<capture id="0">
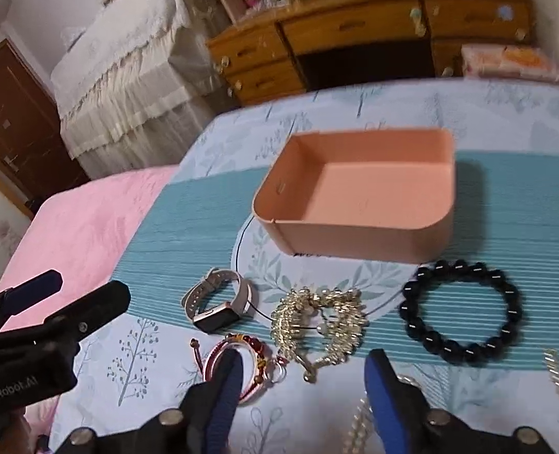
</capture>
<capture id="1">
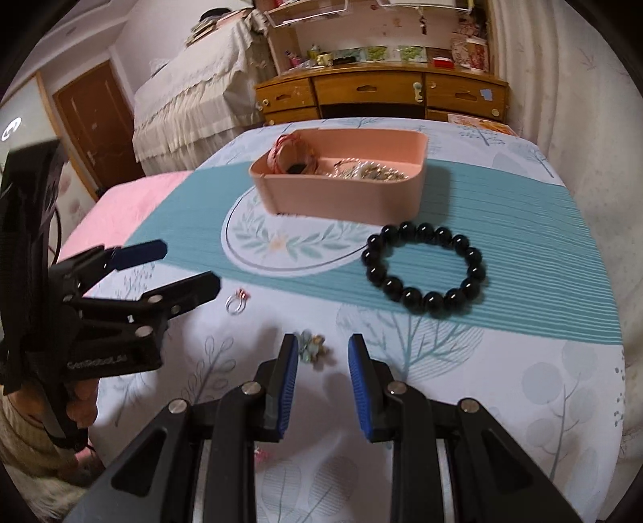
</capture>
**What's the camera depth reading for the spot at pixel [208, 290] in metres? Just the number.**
0.141

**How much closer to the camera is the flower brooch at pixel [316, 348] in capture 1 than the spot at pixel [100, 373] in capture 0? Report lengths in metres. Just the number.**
0.166

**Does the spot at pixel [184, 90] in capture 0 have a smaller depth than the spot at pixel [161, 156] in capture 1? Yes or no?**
Yes

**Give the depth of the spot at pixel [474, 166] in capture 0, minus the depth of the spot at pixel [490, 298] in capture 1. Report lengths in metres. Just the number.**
0.132

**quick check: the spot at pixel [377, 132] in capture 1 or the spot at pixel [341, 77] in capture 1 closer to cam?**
spot at pixel [377, 132] in capture 1

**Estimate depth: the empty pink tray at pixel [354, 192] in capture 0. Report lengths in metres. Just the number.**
0.318

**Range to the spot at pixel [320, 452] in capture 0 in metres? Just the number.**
0.176

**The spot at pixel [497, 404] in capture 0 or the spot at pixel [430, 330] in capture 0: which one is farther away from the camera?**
spot at pixel [430, 330] in capture 0

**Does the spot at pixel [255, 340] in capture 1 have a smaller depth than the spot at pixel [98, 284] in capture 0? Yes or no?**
Yes

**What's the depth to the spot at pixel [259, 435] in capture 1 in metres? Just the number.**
0.065

